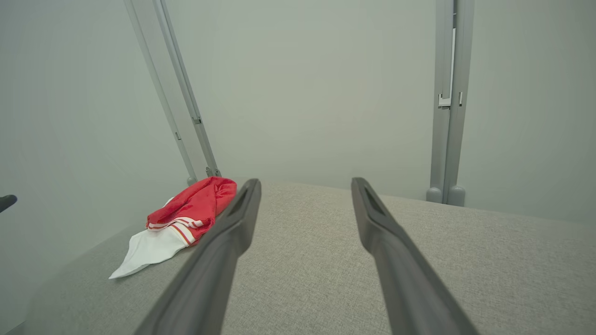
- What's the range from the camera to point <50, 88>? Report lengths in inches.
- It's about 24.2 in away.
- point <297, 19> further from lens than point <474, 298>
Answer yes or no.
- Yes.
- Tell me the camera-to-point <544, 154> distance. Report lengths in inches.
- 19.2 in or so.
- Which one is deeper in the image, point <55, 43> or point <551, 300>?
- Point <55, 43> is the farther one.
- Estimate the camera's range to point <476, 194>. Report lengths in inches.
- Maybe 23.4 in.
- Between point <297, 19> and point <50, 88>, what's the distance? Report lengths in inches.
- Roughly 28.8 in in a straight line.
